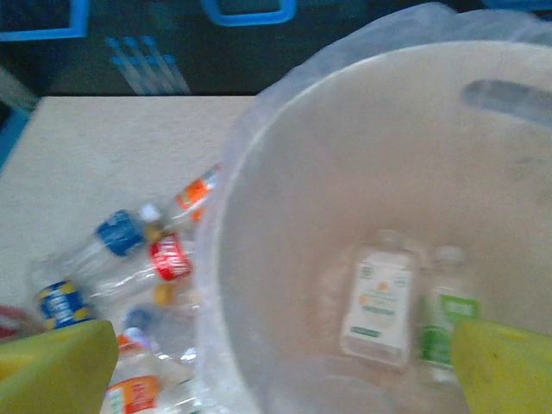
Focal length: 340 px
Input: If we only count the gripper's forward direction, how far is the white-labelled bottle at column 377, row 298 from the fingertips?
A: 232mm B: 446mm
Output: A
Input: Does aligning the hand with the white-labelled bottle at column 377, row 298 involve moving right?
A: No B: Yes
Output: B
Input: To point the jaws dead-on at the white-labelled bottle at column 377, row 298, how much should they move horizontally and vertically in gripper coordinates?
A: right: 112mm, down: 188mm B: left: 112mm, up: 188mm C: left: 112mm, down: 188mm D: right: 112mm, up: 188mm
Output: A
